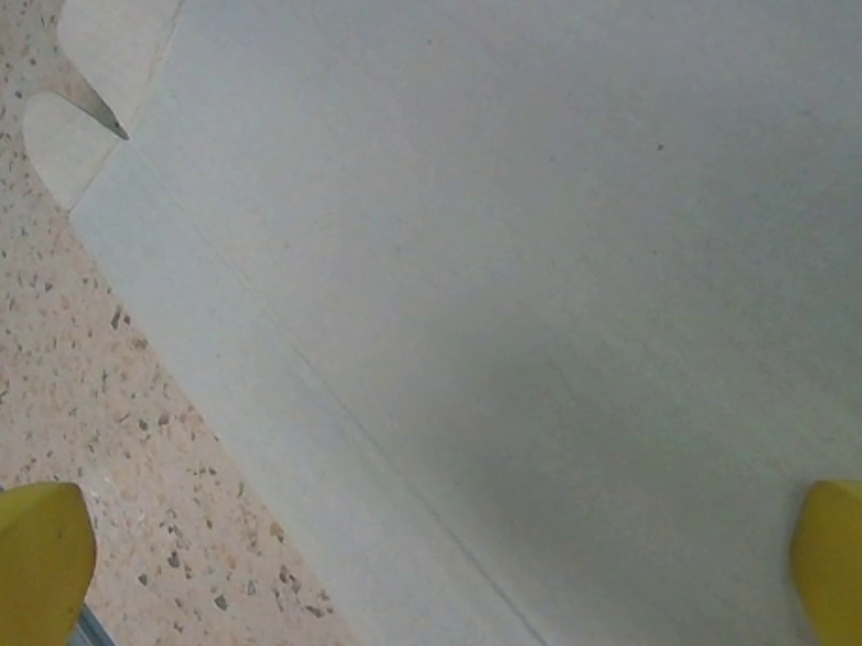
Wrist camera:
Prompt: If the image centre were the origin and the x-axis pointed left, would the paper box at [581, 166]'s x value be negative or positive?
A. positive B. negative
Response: B

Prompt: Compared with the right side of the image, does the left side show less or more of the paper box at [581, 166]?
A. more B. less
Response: B

